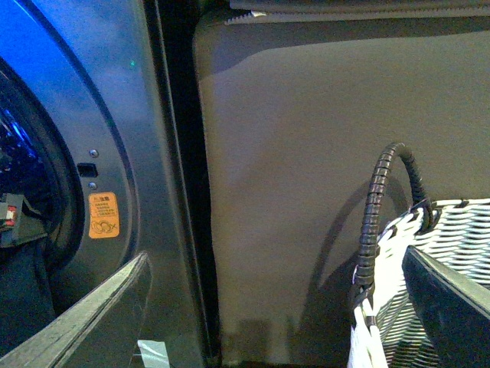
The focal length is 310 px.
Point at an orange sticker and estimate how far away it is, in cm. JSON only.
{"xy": [104, 214], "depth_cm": 32.3}
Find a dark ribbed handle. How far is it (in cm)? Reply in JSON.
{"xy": [396, 149], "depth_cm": 20.3}
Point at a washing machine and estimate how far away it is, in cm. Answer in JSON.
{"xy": [87, 118], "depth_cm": 27.0}
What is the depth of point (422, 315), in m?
0.092
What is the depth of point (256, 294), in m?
0.383
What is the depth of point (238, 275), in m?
0.373
